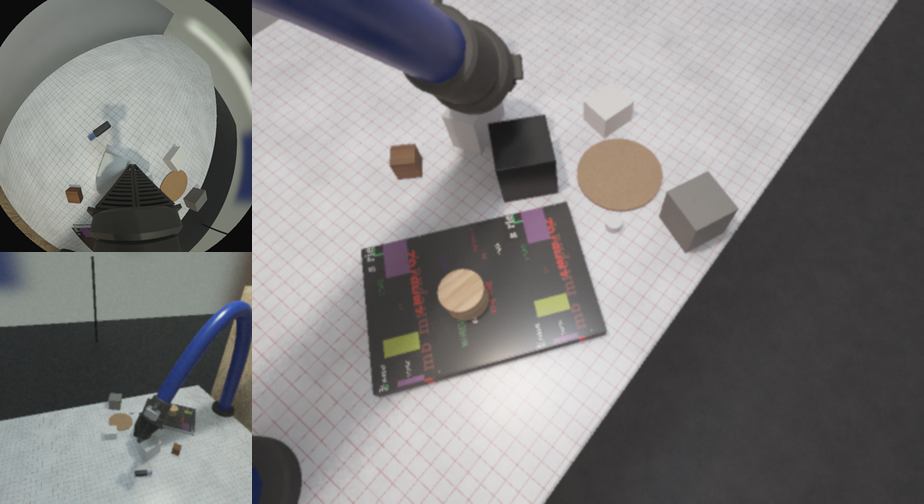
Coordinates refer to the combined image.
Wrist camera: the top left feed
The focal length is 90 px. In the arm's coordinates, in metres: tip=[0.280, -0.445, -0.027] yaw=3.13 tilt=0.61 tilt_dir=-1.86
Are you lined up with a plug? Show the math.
Plug: at (99, 130)
Spot straight below the gripper: (127, 162)
Error right in the image ≈ -0.058 m
Error up in the image ≈ 0.059 m
Image right, in the arm's axes = (cos(yaw), sin(yaw)) = (cos(3.13), sin(3.13)) = (-1.000, 0.012)
Image up, in the arm's axes = (-sin(yaw), cos(yaw)) = (-0.012, -1.000)
Move = error right · image right + error up · image up = -0.058 · (-1.000, 0.012) + 0.059 · (-0.012, -1.000) = (0.057, -0.060) m
Goal = tip + move = (0.280, -0.445) + (0.057, -0.060) = (0.337, -0.505) m
Length of the move = √(0.057² + (-0.060)²) = 0.083 m
Lined up (within 0.02 m)? 0.083 ≥ 0.02, so no
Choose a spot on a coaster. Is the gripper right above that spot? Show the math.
Coaster: at (174, 184)
Spot straight below the gripper: (127, 162)
Error right in the image ≈ 0.125 m
Error up in the image ≈ -0.069 m
Image right, in the arm's axes = (cos(yaw), sin(yaw)) = (cos(3.13), sin(3.13)) = (-1.000, 0.012)
Image up, in the arm's axes = (-sin(yaw), cos(yaw)) = (-0.012, -1.000)
Move = error right · image right + error up · image up = 0.125 · (-1.000, 0.012) + (-0.069) · (-0.012, -1.000) = (-0.124, 0.071) m
Goal = tip + move = (0.280, -0.445) + (-0.124, 0.071) = (0.156, -0.374) m
Length of the move = √((-0.124)² + 0.071²) = 0.143 m
Lined up (within 0.02 m)? 0.143 ≥ 0.02, so no
